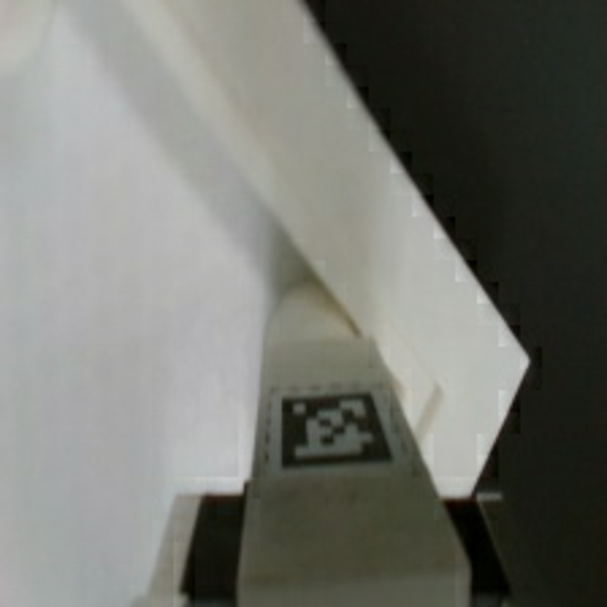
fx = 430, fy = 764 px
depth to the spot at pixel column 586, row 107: 14.9 centimeters
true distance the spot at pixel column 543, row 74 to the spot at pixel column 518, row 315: 4.8 centimeters
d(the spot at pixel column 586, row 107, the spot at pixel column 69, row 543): 20.0 centimeters
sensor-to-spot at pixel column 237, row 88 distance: 10.7 centimeters
